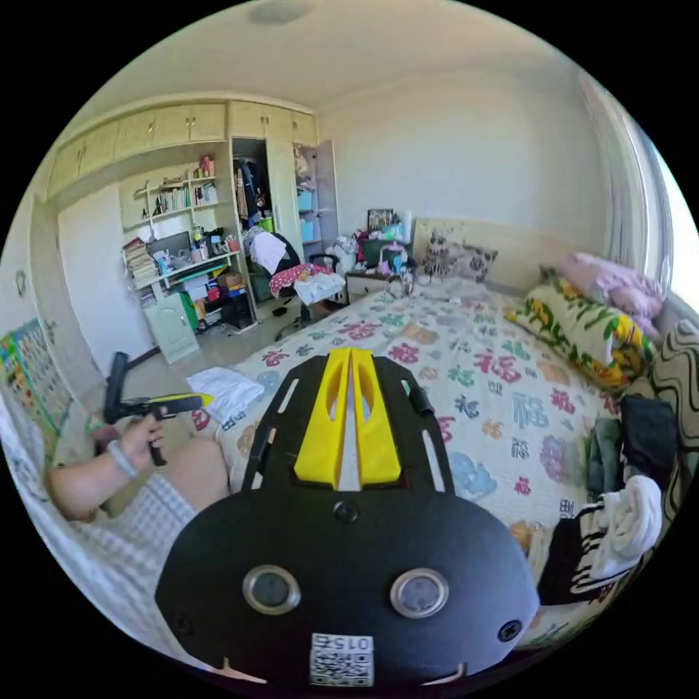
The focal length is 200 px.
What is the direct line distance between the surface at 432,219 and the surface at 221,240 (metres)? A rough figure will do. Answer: 2.35m.
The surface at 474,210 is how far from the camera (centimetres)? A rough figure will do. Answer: 144cm.
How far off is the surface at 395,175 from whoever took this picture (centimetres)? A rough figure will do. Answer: 167cm.
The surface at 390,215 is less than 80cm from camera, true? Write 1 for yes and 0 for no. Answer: 0
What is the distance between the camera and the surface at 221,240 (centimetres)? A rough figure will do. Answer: 186cm.
